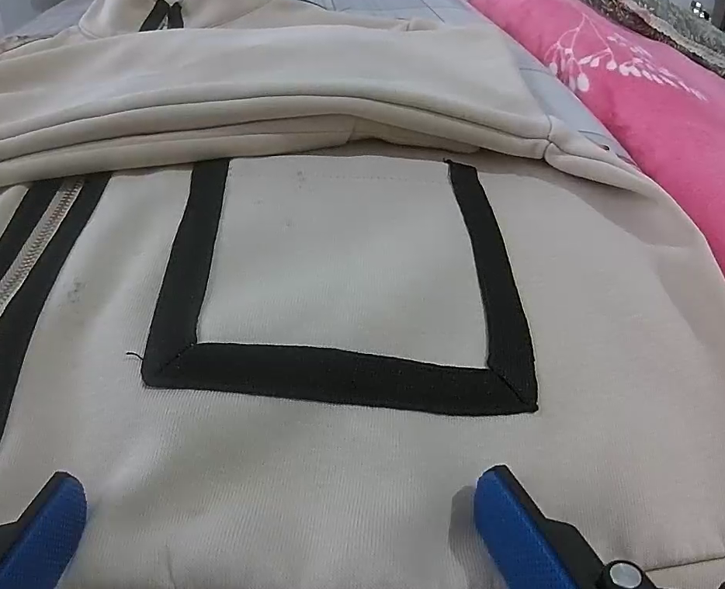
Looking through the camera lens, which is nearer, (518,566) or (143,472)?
(518,566)

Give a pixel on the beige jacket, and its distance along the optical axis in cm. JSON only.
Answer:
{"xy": [284, 268], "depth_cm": 16.0}

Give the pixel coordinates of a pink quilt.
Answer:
(710, 199)

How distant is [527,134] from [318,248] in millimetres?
127

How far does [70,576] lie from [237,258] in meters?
0.114

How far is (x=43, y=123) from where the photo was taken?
186mm

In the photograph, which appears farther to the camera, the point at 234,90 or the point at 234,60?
the point at 234,60

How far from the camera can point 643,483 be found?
0.382 ft

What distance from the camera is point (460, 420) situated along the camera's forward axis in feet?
0.423

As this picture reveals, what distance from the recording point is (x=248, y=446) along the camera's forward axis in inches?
4.62

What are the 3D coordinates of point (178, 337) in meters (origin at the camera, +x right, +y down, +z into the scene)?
(-0.054, 0.012, 0.135)

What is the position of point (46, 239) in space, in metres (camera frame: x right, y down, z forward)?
(-0.123, -0.025, 0.159)

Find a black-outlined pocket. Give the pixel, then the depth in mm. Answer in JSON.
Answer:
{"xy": [338, 276], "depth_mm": 160}

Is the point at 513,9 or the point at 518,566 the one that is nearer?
the point at 518,566

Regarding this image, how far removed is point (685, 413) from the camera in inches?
5.23

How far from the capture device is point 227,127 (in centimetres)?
20.4

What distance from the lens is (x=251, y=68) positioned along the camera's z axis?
241mm

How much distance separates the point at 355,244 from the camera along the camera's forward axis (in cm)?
17.3

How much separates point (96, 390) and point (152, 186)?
0.100m

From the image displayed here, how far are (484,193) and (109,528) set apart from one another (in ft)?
0.624
